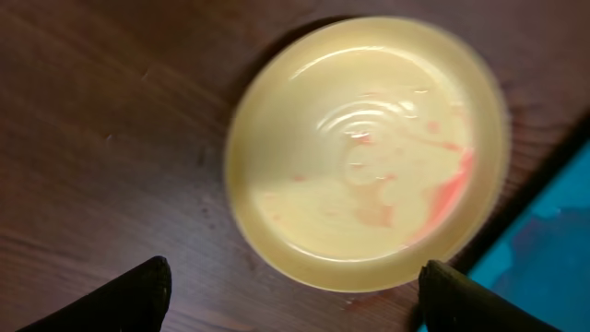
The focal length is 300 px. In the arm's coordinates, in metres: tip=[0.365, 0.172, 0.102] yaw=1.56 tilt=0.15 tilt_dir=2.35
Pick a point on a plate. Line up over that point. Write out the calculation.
Plate: at (363, 151)
Where the gripper would land: (278, 162)
Error right in the picture: about 0.057 m
Error up in the picture: about 0.006 m
Picture right, in the arm's axes = (cos(yaw), sin(yaw)) = (cos(1.56), sin(1.56)) = (0.011, 1.000)
Picture up, in the arm's axes = (-sin(yaw), cos(yaw)) = (-1.000, 0.011)
Move = error right * picture right + error up * picture up = 0.057 * (0.011, 1.000) + 0.006 * (-1.000, 0.011) = (-0.005, 0.057) m
Goal = tip + move = (0.365, 0.172) + (-0.005, 0.057) = (0.360, 0.229) m
Distance to move = sqrt((-0.005)^2 + 0.057^2) = 0.057 m
Lined up before the move (within 0.02 m)? 0.057 >= 0.02, so no
